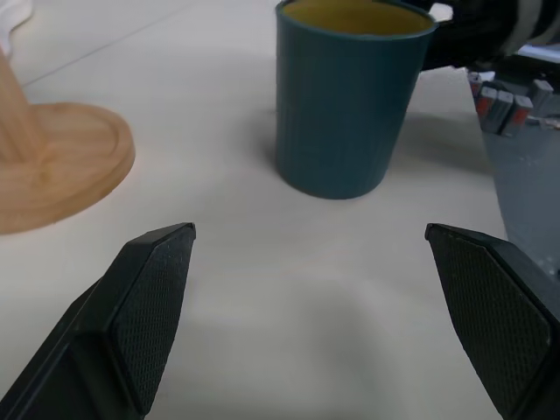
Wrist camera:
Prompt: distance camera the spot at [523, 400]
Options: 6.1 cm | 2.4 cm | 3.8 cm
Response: 6.1 cm

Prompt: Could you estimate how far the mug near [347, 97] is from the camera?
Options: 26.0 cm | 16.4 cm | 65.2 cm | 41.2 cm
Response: 16.4 cm

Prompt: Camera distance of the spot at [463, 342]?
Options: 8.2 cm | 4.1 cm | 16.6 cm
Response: 8.2 cm

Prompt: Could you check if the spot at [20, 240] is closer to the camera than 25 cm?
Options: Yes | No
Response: Yes

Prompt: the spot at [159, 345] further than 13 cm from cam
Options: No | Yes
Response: No

